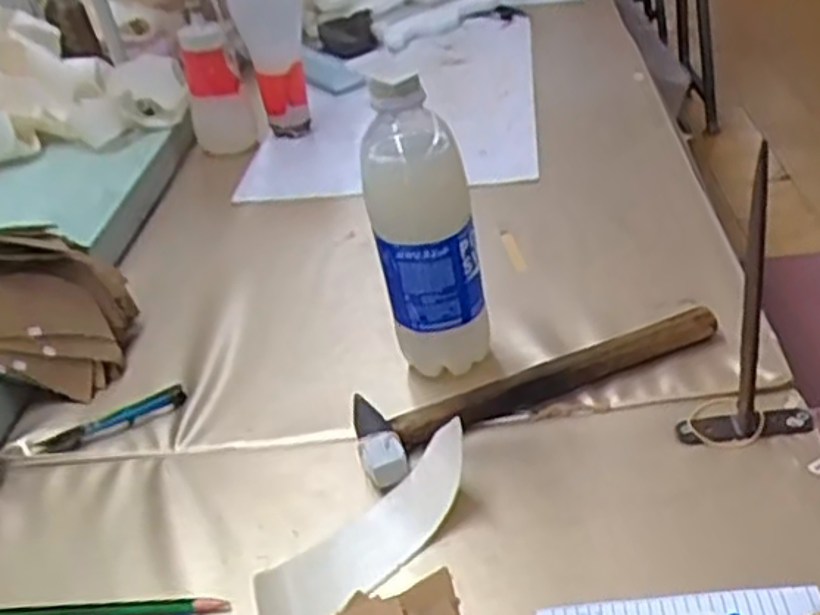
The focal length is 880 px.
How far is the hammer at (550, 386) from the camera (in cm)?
58.3
